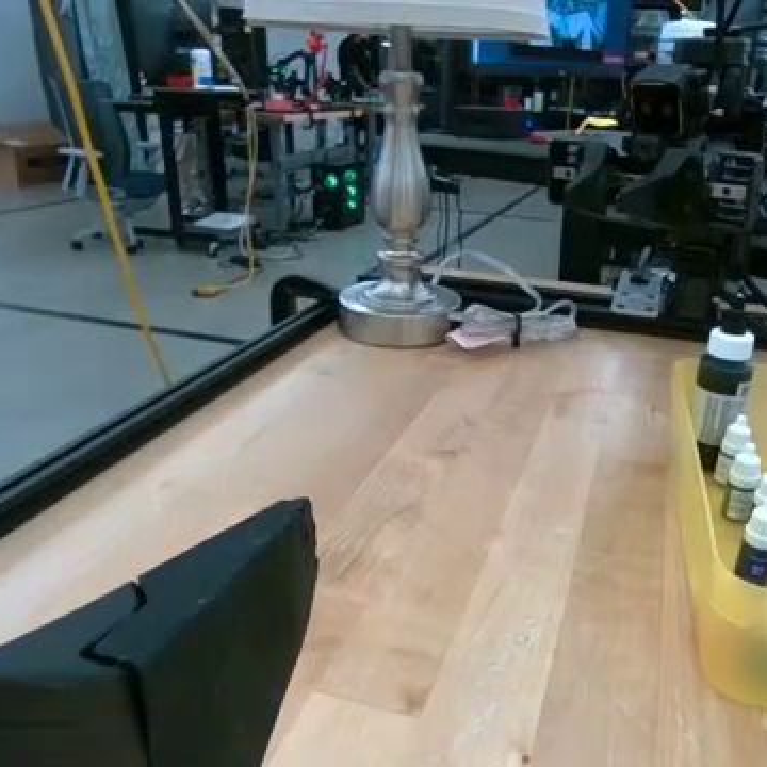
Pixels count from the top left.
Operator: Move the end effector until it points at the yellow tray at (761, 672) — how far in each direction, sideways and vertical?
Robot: 10.6 cm to the right; 14.9 cm down.
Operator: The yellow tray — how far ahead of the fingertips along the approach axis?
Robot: 12.8 cm.
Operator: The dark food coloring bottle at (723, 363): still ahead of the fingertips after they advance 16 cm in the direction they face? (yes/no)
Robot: Yes.
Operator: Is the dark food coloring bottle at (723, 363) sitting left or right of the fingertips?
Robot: Right.
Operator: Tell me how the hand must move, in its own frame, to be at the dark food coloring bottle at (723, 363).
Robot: 14.7 cm to the right; 7.9 cm down; 32.5 cm forward.
